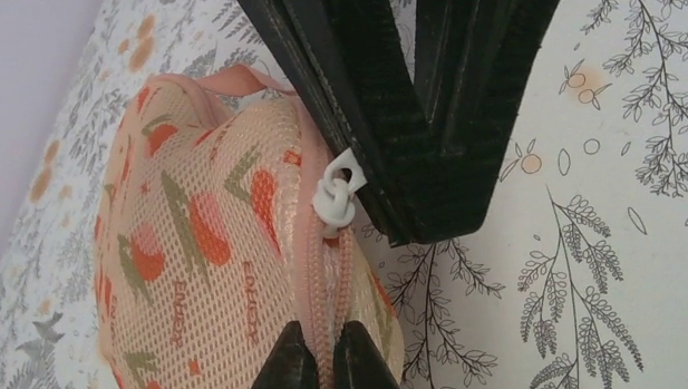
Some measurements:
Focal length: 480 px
Tell me which of the spot at pixel (268, 254) and the spot at pixel (571, 353) is more distant from the lens. Return JSON.
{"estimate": "spot at pixel (571, 353)"}

Please tell me the depth of the spot at pixel (238, 124) as seen from the camera. (Unit: millimeters) Return JSON.
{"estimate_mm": 129}

What distance is the spot at pixel (435, 261) from the camera at? (Unit: millimeters) Return JSON.
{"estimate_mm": 210}

Depth-wise, how much farther is the spot at pixel (16, 348) than the spot at pixel (153, 264)? (Unit: millimeters) Return JSON.
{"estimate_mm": 226}

